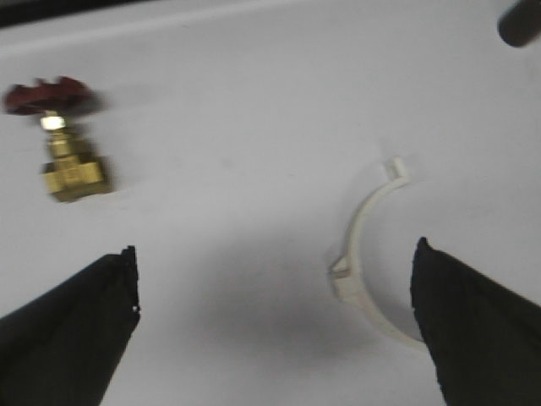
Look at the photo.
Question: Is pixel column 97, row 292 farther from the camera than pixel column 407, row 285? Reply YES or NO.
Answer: NO

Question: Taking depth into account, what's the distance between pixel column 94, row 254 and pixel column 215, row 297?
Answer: 8.7 centimeters

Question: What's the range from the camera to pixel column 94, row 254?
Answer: 28.0 centimeters

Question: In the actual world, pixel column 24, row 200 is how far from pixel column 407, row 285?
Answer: 27.0 centimeters

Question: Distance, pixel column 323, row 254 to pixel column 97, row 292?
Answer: 21.9 centimeters

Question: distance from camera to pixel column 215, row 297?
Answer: 28.2 centimeters

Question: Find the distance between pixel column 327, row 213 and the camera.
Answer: 30.0 centimeters

